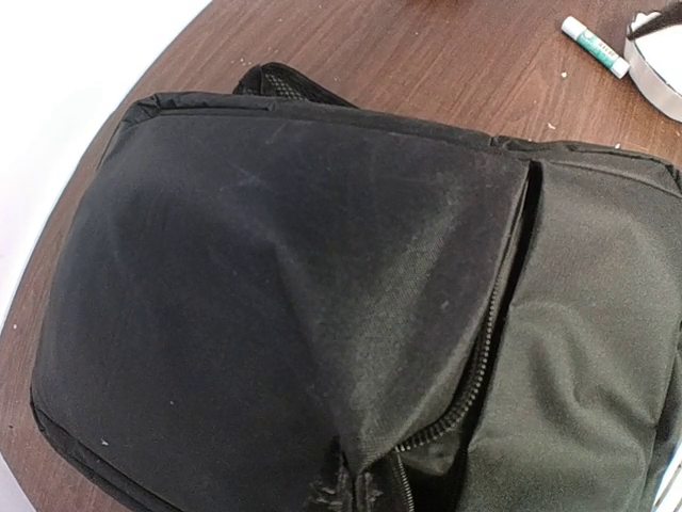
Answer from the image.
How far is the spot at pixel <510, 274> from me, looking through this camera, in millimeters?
134
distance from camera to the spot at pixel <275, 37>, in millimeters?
336
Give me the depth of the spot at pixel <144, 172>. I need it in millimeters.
187
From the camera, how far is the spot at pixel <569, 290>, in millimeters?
129
